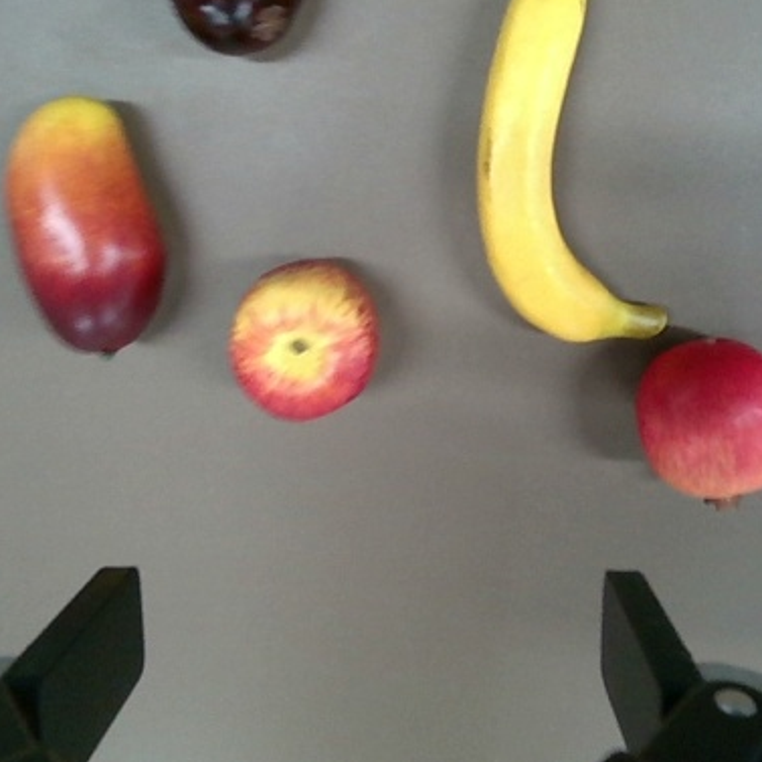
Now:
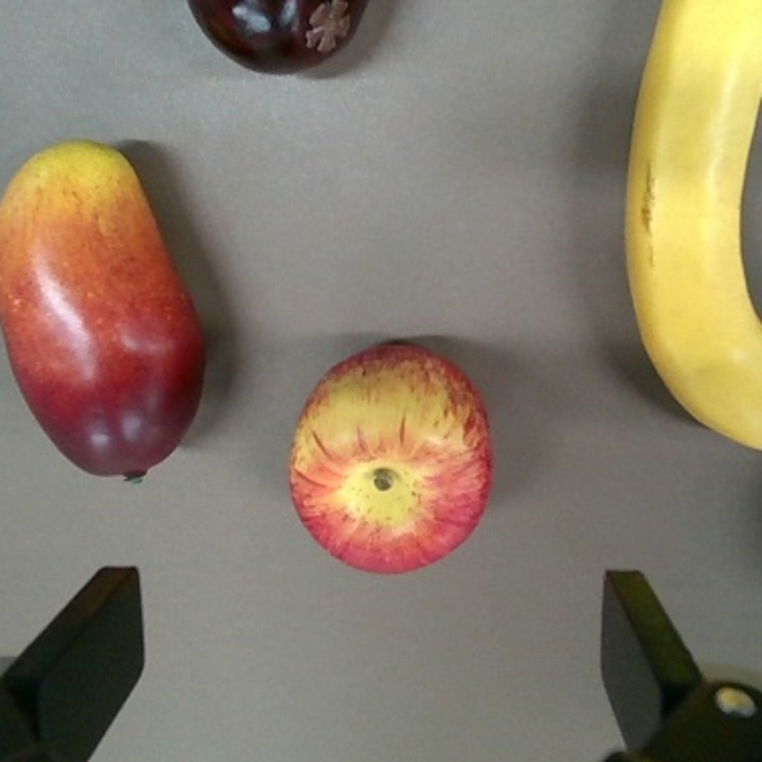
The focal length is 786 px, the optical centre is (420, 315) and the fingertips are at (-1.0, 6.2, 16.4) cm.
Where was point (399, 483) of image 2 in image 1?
[310, 350]
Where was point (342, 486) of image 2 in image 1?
[268, 351]
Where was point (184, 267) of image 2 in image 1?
[153, 198]
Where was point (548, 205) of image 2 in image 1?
[424, 163]
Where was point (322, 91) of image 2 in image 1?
[262, 71]
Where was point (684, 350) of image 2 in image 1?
[512, 264]
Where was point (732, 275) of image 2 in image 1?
[545, 211]
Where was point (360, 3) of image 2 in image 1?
[293, 8]
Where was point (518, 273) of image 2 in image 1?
[401, 212]
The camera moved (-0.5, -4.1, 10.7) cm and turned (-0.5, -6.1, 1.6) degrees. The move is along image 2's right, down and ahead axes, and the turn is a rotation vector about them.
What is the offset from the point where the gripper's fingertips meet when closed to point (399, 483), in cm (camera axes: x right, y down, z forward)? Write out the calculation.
Same point in image 1: (310, 350)
Lens distortion: small
Without the rotation = (310, 350) rotated by (0.5, 6.1, -1.6) degrees = (395, 345)
Shift in y = 345 - 483 = -138 px
Pixels from centre = 345 - 315 = 30 px
Depth = (focal length * move down - pixels from centre * move ahead) / shift = (786 * (-4.1) - 30 * 10.7) / (-138) = (-3222.6 - 321) / (-138) = -3543.6 / (-138) = 25.7 cm
Right of the camera = (x - centre x) * depth / focal length = (399 - 420) * 25.7 / 786 = -0.7 cm
Down from the camera = (y - centre y) * depth / focal length = (483 - 315) * 25.7 / 786 = 5.5 cm
From the fingertips = (right, down, depth) - fingertips = (-0.7, 5.5, 25.7) - (-1.0, 6.2, 16.4) = (0.3, -0.7, 9.3) cm
Between the fingers? no
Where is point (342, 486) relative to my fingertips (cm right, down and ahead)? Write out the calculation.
Same point in image 1: (268, 351)
Lens distortion: small
Without the rotation = (268, 351) rotated by (0.5, 6.1, -1.6) degrees = (354, 347)
Shift in y = 347 - 486 = -139 px
Pixels from centre = 347 - 315 = 32 px
Depth = (focal length * move down - pixels from centre * move ahead) / shift = (786 * (-4.1) - 32 * 10.7) / (-139) = (-3222.6 - 342.4) / (-139) = -3565 / (-139) = 25.6 cm
Right of the camera = (x - centre x) * depth / focal length = (342 - 420) * 25.6 / 786 = -2.5 cm
Down from the camera = (y - centre y) * depth / focal length = (486 - 315) * 25.6 / 786 = 5.6 cm
From the fingertips = (right, down, depth) - fingertips = (-2.5, 5.6, 25.6) - (-1.0, 6.2, 16.4) = (-1.5, -0.6, 9.2) cm
Between the fingers? no
